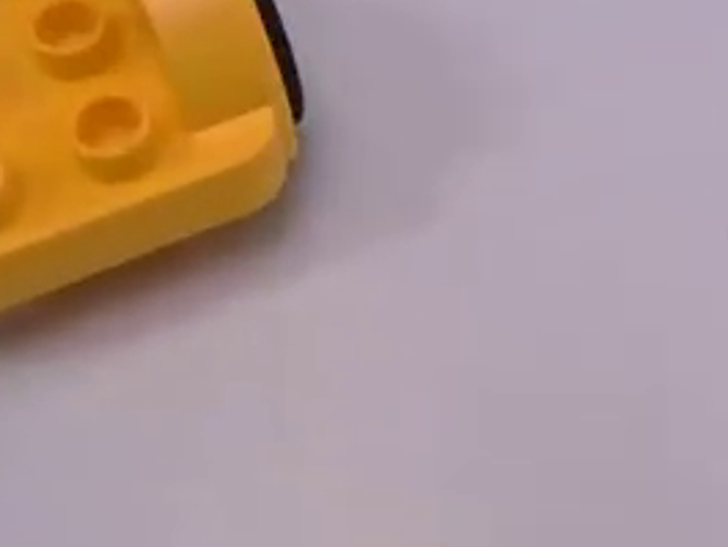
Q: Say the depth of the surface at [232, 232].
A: Around 5.4 in.
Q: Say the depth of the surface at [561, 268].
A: Around 5.2 in.
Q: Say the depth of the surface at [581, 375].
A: Around 4.9 in.
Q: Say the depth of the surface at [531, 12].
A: Around 6.1 in.
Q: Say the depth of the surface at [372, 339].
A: Around 5.0 in.
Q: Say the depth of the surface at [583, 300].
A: Around 5.1 in.
